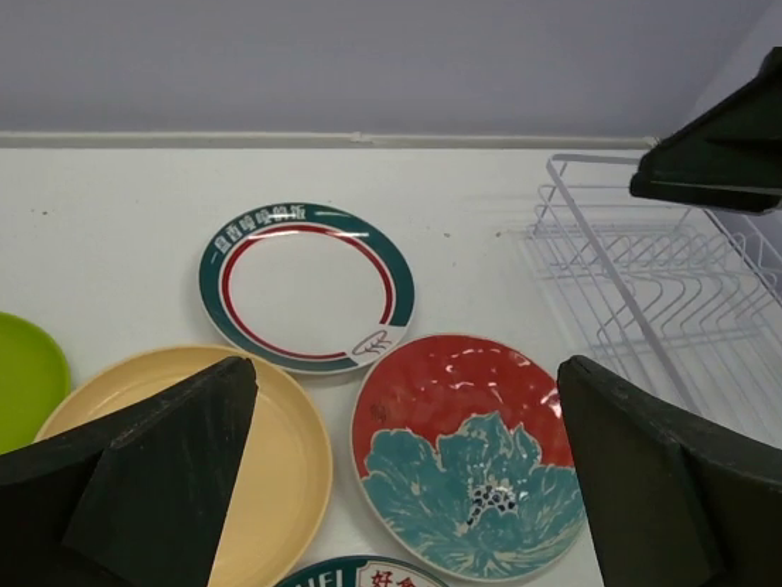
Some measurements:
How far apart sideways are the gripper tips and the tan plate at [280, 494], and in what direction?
left: 0.101 metres
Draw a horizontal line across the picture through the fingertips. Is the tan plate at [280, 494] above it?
no
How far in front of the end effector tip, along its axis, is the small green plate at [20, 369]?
0.133 metres
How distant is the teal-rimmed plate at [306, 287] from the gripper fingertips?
0.392 metres
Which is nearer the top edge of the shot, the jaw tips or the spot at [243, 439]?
the jaw tips
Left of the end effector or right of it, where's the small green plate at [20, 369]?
left
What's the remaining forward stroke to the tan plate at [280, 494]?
0.064 metres
